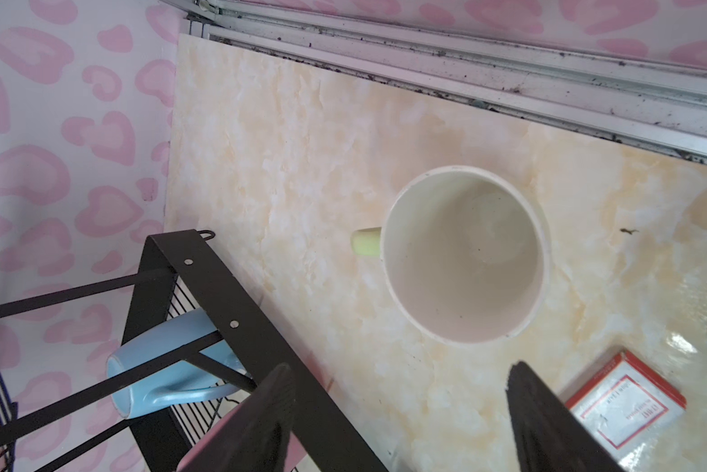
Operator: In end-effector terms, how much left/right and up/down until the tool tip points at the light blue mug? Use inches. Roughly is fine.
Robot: Left 8 in / down 7 in.
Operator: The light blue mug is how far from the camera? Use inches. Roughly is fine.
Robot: 11 in.
